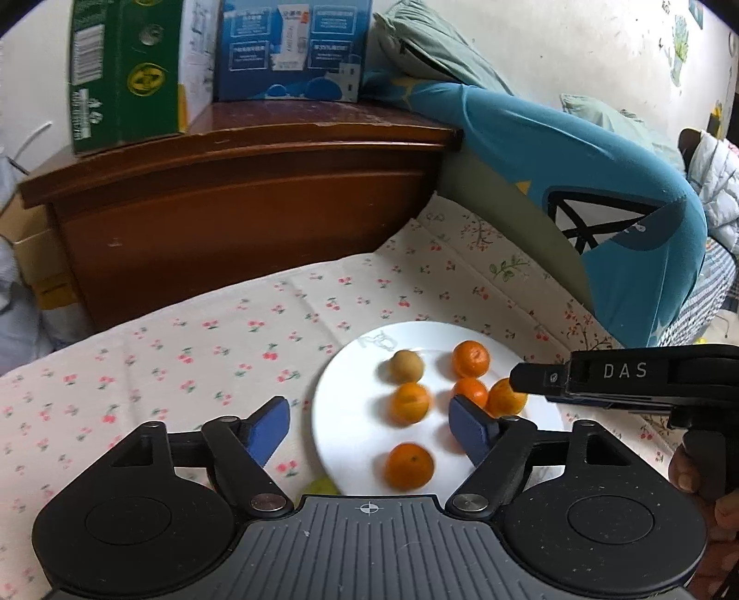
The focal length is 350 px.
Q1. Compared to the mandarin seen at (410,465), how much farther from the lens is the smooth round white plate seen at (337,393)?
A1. 56 mm

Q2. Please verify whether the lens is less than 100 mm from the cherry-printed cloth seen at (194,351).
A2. no

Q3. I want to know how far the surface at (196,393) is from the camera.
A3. 249 mm

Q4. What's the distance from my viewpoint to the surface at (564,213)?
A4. 272 mm

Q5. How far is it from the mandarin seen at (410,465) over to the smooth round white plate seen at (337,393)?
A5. 84 mm

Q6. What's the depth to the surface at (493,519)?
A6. 55 mm

